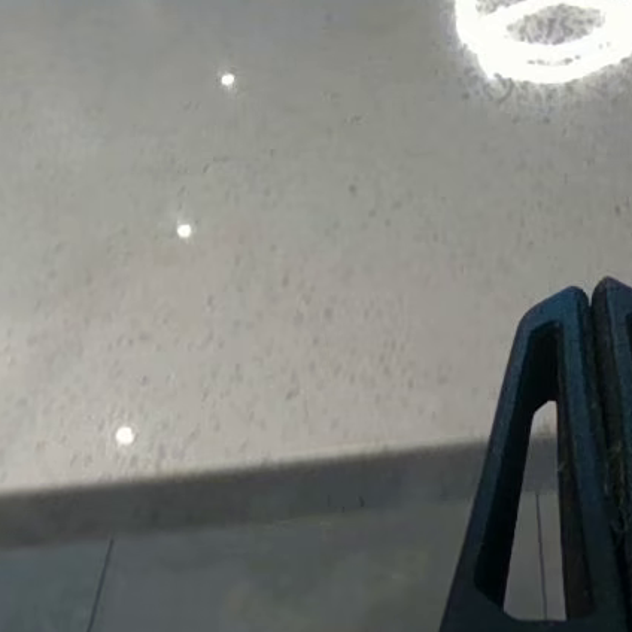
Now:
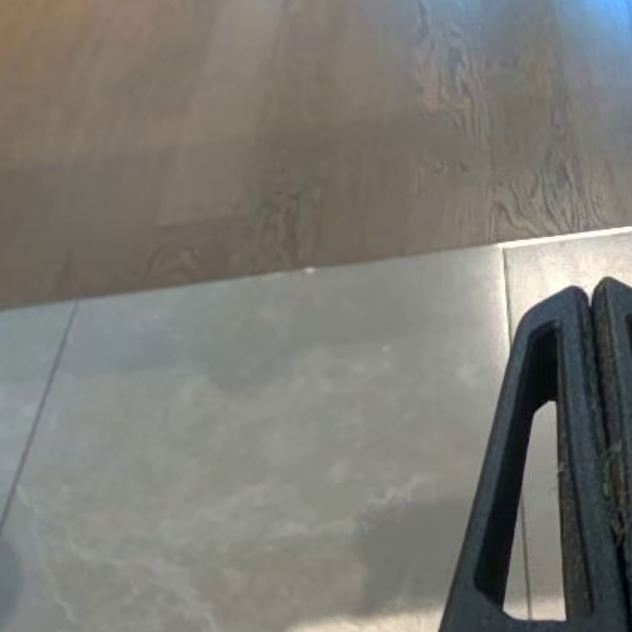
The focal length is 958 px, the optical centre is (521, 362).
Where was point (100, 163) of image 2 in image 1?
hidden
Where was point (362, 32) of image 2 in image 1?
hidden
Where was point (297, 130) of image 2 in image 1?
hidden
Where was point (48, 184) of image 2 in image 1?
hidden
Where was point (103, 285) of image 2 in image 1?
hidden
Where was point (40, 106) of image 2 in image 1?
hidden
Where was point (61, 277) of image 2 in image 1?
hidden
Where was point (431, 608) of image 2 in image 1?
out of view
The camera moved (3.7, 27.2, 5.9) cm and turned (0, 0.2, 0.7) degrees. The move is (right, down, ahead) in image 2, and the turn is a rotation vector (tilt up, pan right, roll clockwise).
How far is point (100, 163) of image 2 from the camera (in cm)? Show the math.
Same point in image 1: hidden, so can't triangulate
Depth ≈ 147.8 cm
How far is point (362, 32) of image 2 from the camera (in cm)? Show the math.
Same point in image 1: hidden, so can't triangulate
Depth ≈ 165.6 cm
